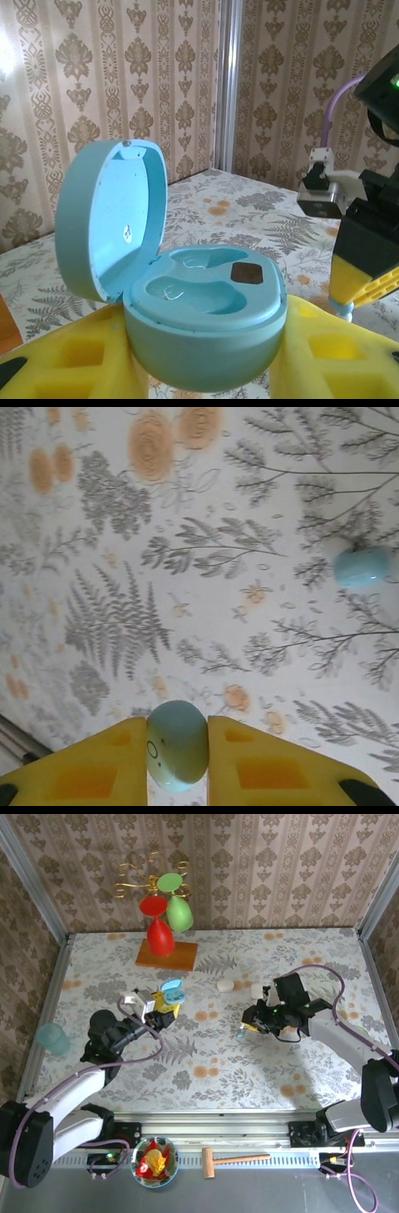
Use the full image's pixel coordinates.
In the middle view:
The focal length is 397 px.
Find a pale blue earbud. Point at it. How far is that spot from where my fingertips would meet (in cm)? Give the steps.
Where the fingertips would meet: pixel (177, 737), depth: about 9.3 cm
Pale blue earbud: pixel (177, 746), depth: about 8.6 cm
Ahead = object depth - fingertip depth = 8.6 - 9.3 = -0.7 cm
Right of the fingertips: about 0.0 cm
Down from the fingertips: about -0.1 cm
Distance = sqrt(ahead^2 + right^2 + down^2) = sqrt((-0.7)^2 + 0.0^2 + (-0.1)^2) = 0.7 cm
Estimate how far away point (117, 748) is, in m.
0.075
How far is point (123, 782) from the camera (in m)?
0.064
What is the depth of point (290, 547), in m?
0.191
